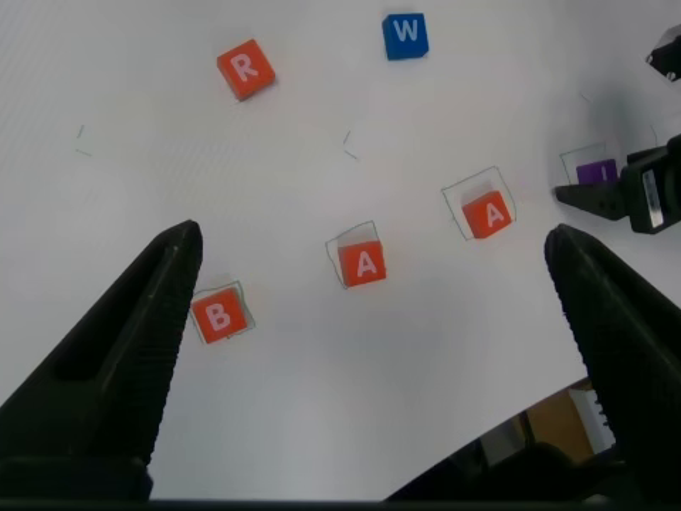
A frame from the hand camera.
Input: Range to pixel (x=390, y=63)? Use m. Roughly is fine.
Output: 0.36 m.
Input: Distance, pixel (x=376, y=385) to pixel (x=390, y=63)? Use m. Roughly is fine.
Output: 0.25 m.
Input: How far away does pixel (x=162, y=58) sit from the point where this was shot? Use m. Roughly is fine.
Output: 0.31 m.
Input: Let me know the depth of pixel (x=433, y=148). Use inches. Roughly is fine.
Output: 15 in.
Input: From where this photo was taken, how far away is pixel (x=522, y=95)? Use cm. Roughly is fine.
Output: 40 cm.
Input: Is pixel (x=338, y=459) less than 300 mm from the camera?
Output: No.
